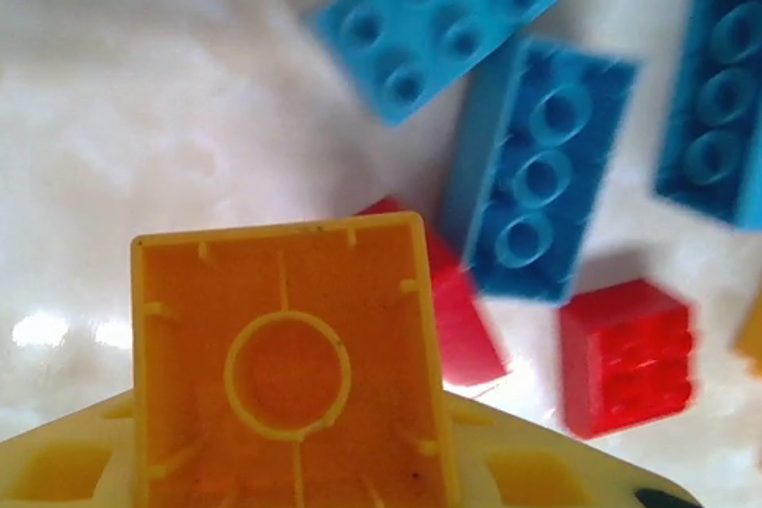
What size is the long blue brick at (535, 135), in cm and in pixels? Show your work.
Physical size: about 6.3 cm
Edge pixels: (487, 293), (564, 45)
Size in the image = sqrt((564 - 487)^2 + (293 - 45)^2) = 260 px
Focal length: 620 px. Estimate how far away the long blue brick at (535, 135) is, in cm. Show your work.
Distance = focal length * physical size / size in the image = 620 * 6.3 / 260 = 15.0 cm
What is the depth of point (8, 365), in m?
0.167
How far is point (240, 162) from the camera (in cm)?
16.1
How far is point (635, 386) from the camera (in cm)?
17.7
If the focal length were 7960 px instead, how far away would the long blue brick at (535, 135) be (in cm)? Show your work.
Distance = focal length * physical size / size in the image = 7960 * 6.3 / 260 = 192.9 cm
